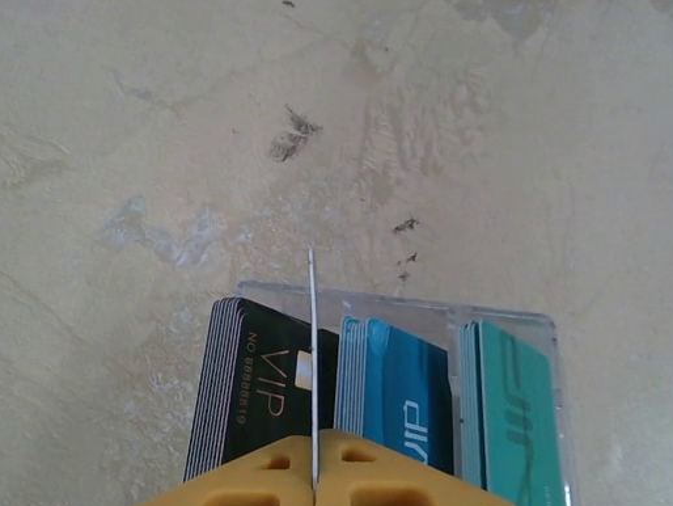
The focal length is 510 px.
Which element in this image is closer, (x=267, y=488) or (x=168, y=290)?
(x=267, y=488)

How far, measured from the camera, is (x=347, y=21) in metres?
0.29

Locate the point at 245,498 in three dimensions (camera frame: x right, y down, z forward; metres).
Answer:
(-0.013, 0.034, 0.069)

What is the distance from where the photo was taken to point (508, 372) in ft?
0.55

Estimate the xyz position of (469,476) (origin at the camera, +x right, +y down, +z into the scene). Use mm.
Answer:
(38, 63, 144)

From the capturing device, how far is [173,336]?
8.50 inches

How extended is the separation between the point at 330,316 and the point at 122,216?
114 mm

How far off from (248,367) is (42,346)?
13.2 cm

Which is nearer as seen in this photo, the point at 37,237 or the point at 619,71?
the point at 37,237

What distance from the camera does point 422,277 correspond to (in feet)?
0.73

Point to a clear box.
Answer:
[398,300]

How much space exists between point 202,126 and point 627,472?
0.24 meters

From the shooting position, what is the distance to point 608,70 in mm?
271

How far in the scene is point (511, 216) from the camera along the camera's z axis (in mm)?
235

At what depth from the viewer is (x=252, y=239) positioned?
235mm

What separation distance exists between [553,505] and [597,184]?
14.9 centimetres

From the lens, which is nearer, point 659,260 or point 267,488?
point 267,488

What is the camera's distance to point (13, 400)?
0.21m
